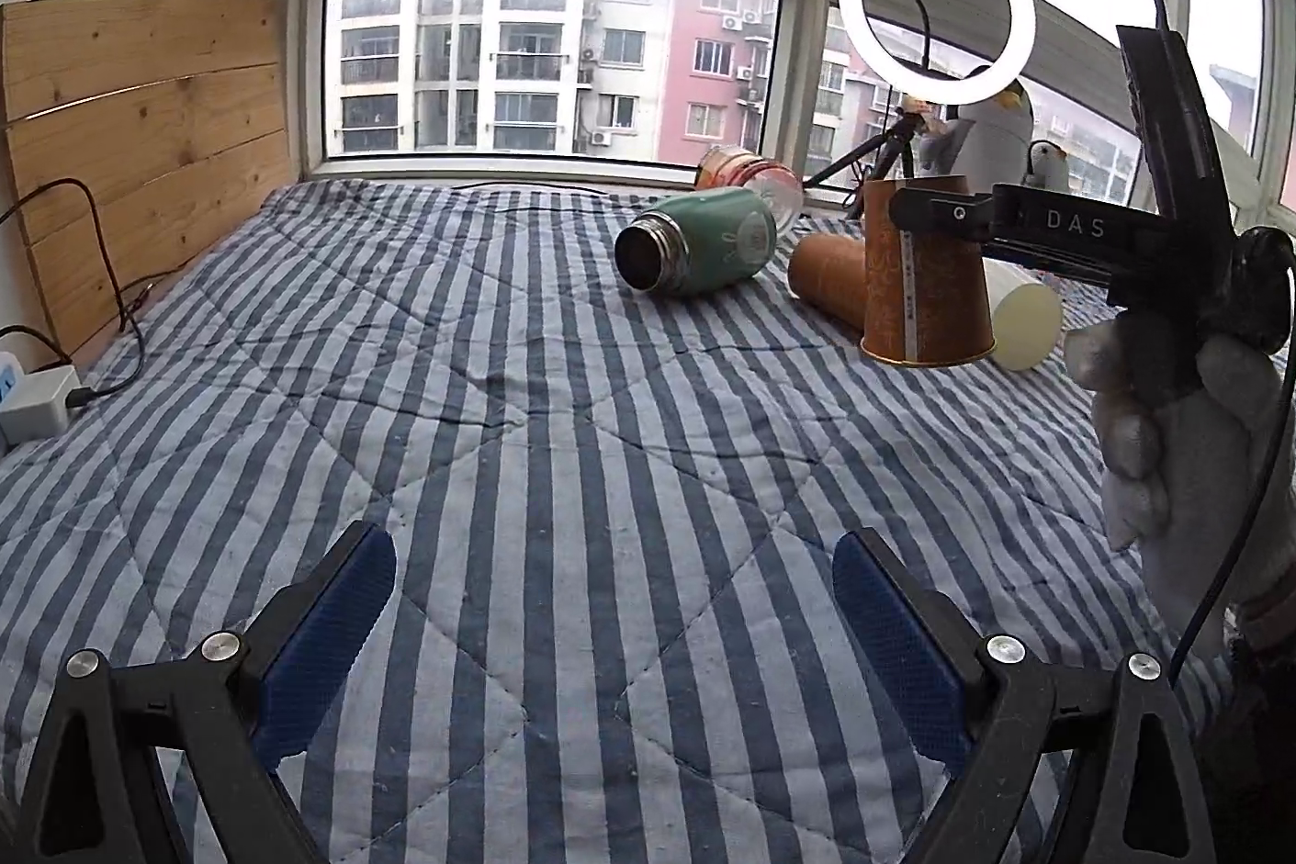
<question>What depth does the camera see the brown paper cup at (925, 282) at, in millimeters?</question>
<answer>It's about 219 millimetres away.</answer>
<question>is the green flask thinner than 29 millimetres across
Write 1 for yes and 0 for no.</question>
<answer>0</answer>
